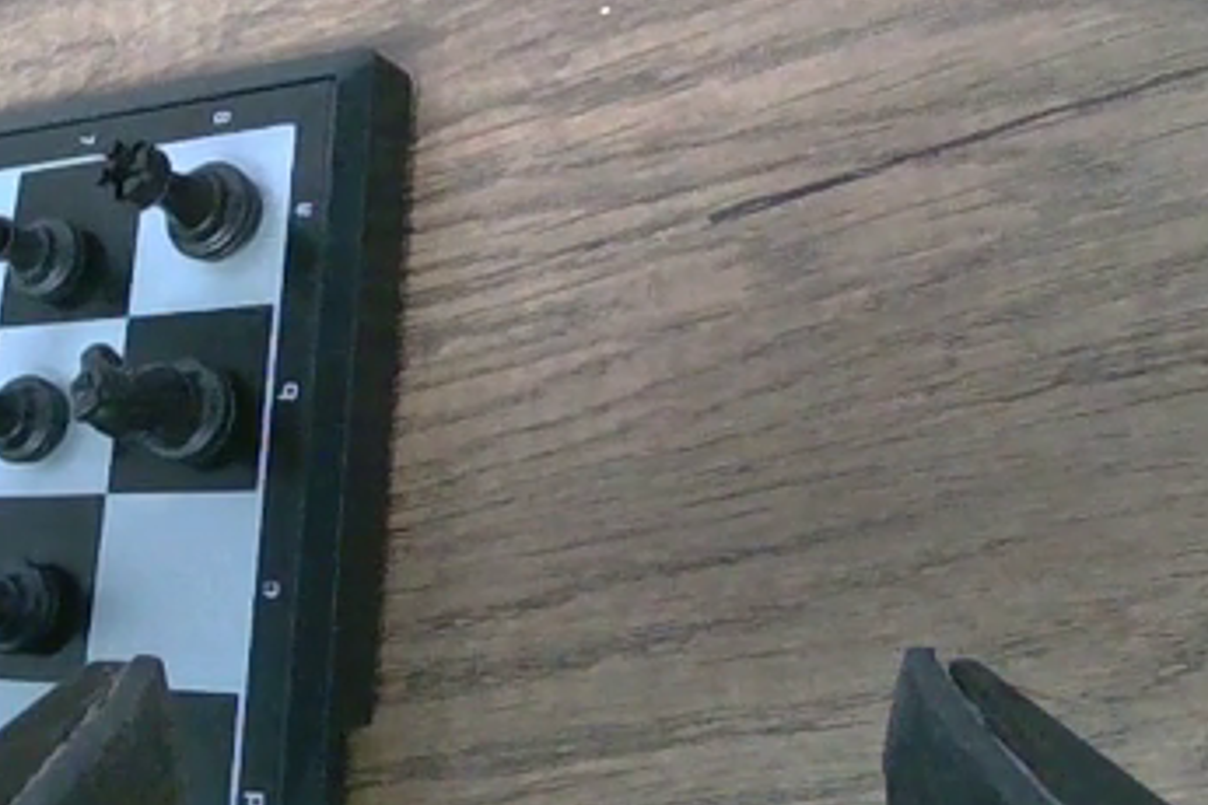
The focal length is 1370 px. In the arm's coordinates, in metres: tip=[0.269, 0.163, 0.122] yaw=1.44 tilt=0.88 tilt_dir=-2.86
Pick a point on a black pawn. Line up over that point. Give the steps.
Black pawn: at (215, 204)
Where the gripper would land: (874, 750)
Gap right in the image ≈ -0.098 m
Gap up in the image ≈ 0.087 m
Image right, in the arm's axes = (cos(yaw), sin(yaw)) = (cos(1.44), sin(1.44)) = (0.130, 0.991)
Image up, in the arm's axes = (-sin(yaw), cos(yaw)) = (-0.991, 0.130)
Move = gap right × image right + gap up × image up = -0.098 × (0.130, 0.991) + 0.087 × (-0.991, 0.130) = (-0.099, -0.086) m
Goal = tip + move = (0.269, 0.163) + (-0.099, -0.086) = (0.170, 0.077) m
Distance to move = √((-0.099)² + (-0.086)²) = 0.131 m
Lined up to begin with (within 0.02 m)? 0.131 ≥ 0.02, so no
